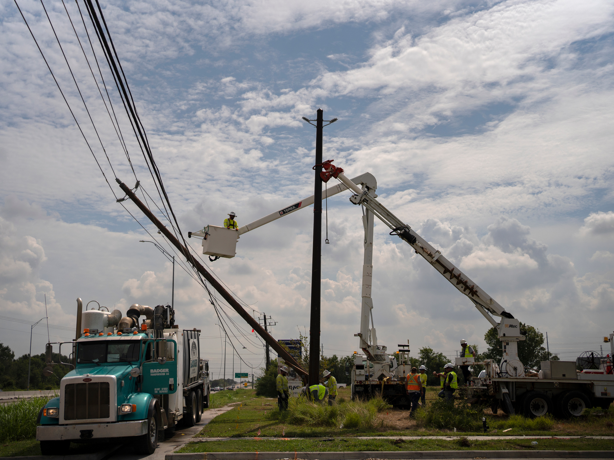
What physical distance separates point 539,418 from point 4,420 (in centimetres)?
1412

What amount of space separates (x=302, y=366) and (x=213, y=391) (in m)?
48.4

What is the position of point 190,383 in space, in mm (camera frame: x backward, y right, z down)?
(-15679, -3592, 4743)

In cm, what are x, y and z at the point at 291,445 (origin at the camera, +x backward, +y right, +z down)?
(-1058, -32, 448)

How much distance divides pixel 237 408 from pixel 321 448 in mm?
13716

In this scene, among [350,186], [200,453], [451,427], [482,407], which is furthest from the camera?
[350,186]

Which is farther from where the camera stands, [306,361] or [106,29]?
[306,361]

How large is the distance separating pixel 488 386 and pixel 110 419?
12.1 meters

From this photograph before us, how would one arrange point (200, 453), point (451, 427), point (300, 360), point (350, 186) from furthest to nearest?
1. point (300, 360)
2. point (350, 186)
3. point (451, 427)
4. point (200, 453)

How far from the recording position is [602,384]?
16.1 m

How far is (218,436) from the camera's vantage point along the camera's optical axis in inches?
496

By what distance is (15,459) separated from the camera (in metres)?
10.0

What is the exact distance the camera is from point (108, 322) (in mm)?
14525

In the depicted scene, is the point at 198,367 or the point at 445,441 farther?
the point at 198,367

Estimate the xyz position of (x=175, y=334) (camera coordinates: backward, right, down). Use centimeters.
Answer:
(-1389, -357, 285)

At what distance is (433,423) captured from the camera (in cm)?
1373

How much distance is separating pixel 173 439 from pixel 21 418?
3975 mm

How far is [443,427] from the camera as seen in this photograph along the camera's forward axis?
44.7 ft

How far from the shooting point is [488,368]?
17408mm

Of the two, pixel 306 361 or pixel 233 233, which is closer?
pixel 233 233

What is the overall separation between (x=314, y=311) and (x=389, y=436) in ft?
18.9

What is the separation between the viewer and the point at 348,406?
14298 mm

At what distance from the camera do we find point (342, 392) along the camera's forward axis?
117 ft
